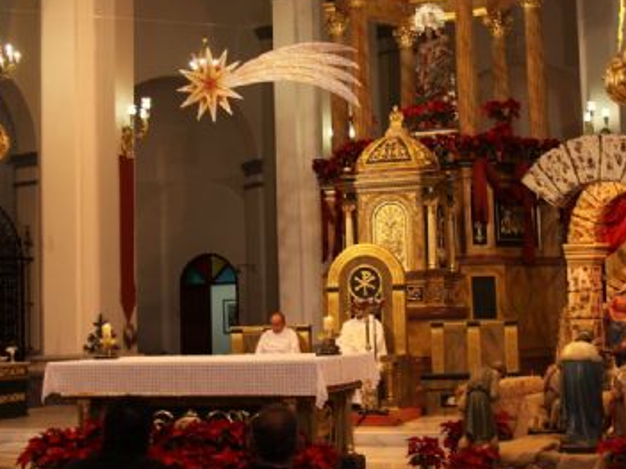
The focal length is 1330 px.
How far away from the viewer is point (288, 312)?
18.5 metres

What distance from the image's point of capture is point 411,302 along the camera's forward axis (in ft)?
51.7

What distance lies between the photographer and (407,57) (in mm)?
18637

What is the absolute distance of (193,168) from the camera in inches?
949

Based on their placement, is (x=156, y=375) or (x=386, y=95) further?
(x=386, y=95)

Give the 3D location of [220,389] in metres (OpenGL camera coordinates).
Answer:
(-0.70, -1.17, -10.02)

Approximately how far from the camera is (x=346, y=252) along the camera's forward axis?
15.3m

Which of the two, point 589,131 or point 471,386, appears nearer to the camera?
point 471,386

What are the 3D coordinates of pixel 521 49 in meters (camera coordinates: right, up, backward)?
(3.52, 3.13, -22.37)

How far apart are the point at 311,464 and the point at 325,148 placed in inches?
407

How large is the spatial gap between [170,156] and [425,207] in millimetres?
8979

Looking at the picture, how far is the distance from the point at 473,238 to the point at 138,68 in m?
8.30

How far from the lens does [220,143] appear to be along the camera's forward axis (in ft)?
79.4

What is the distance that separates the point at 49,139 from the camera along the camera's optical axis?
15.6m

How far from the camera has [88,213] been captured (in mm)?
15452

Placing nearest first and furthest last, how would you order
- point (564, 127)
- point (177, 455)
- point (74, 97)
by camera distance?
point (177, 455), point (74, 97), point (564, 127)

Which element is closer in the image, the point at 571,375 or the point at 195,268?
the point at 571,375

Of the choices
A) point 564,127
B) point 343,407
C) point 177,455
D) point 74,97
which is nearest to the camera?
point 177,455

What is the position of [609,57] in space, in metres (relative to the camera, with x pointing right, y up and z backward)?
(4.01, 2.39, -18.01)

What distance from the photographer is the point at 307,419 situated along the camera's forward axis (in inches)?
392

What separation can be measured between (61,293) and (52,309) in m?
0.22

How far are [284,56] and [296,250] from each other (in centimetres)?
424

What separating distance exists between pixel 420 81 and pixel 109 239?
17.3ft
